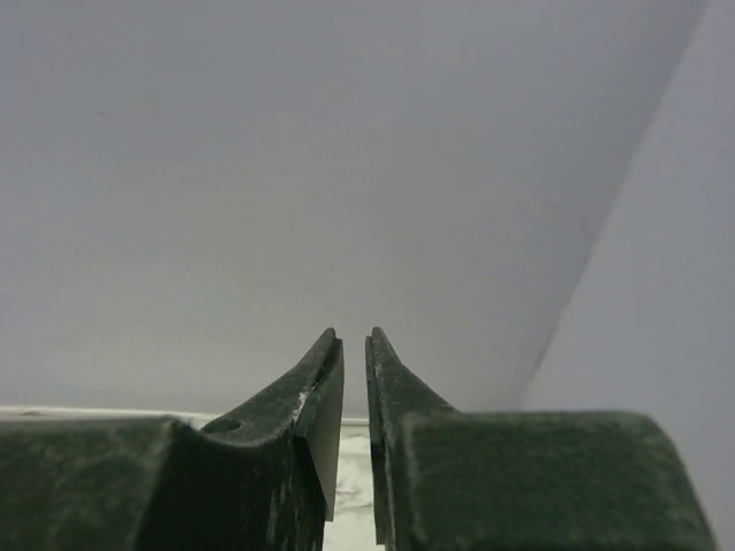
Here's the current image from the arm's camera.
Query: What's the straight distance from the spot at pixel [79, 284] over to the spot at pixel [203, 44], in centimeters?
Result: 36.5 cm.
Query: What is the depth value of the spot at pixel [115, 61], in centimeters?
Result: 44.3 cm.
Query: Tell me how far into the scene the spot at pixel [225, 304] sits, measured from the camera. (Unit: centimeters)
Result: 63.8 cm.
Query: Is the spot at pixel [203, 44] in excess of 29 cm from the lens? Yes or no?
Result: Yes.
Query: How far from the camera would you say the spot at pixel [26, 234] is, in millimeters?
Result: 550 mm.
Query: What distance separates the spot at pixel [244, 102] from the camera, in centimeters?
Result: 47.7 cm.
